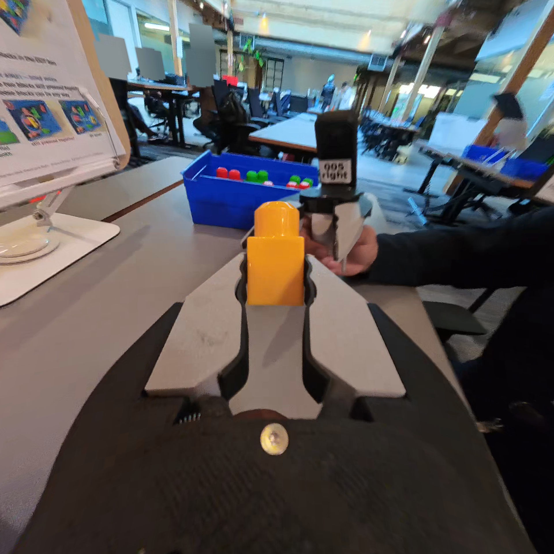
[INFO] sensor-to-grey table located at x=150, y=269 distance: 35.7 cm
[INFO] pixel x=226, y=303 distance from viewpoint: 9.3 cm
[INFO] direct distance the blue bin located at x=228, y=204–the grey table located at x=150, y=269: 19.1 cm
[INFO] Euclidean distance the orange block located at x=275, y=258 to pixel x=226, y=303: 4.2 cm
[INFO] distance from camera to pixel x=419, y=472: 4.5 cm
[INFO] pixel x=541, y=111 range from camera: 395.0 cm
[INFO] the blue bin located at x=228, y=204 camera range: 45.3 cm
